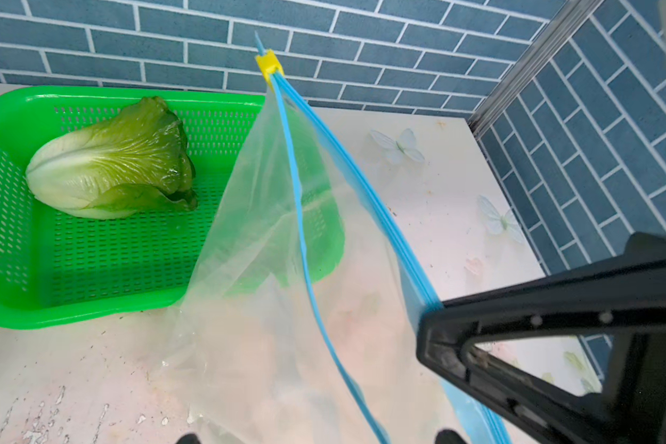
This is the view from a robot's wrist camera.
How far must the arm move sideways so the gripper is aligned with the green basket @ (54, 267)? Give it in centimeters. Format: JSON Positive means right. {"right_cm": -30.1}
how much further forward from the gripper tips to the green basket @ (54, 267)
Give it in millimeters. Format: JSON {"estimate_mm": 287}
